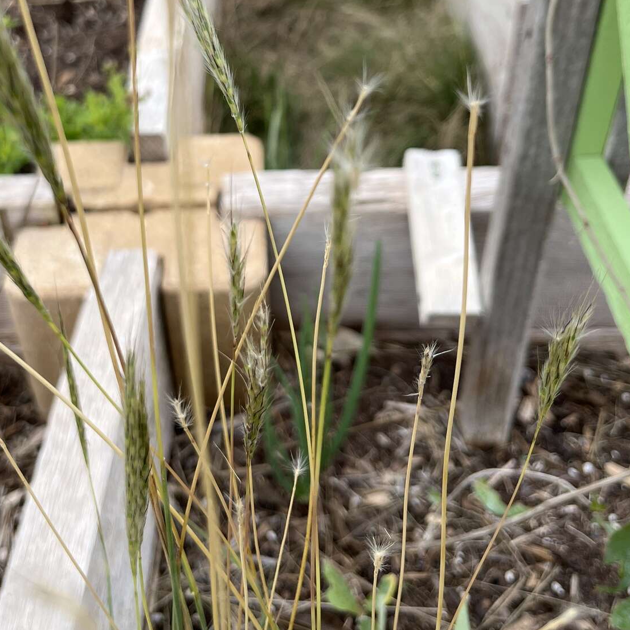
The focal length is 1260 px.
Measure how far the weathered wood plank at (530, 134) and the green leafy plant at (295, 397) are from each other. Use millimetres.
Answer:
around 287 mm
